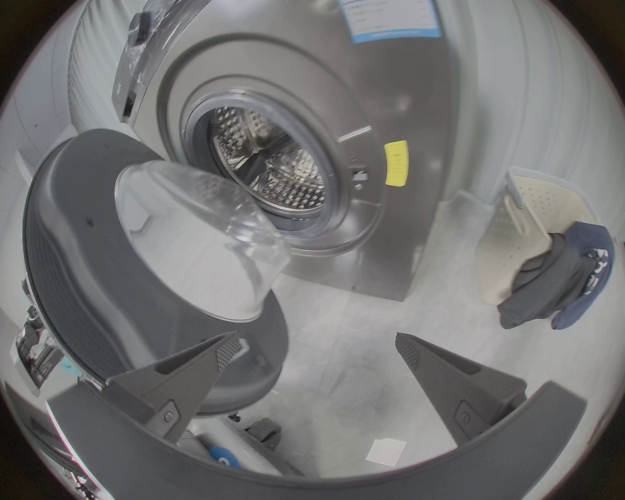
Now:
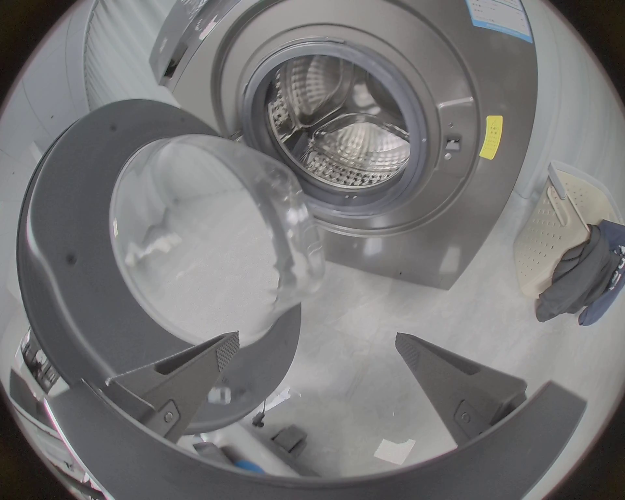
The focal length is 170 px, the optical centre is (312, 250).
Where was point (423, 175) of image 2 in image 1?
[341, 204]
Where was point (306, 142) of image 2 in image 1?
[263, 164]
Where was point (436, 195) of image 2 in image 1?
[359, 221]
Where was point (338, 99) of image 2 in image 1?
hidden
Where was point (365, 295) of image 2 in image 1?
[324, 307]
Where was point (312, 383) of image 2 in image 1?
[278, 392]
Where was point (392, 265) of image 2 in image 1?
[344, 280]
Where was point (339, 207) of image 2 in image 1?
[284, 231]
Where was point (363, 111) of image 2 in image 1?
hidden
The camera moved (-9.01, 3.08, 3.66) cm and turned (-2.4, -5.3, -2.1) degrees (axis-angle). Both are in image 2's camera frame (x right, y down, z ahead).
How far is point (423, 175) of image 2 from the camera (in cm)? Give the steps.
Same point in image 1: (341, 204)
Lens distortion: too large to triangulate
Depth ~ 20.9 cm
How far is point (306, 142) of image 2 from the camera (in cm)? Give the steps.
Same point in image 1: (263, 164)
Lens distortion: too large to triangulate
Depth ~ 52.6 cm
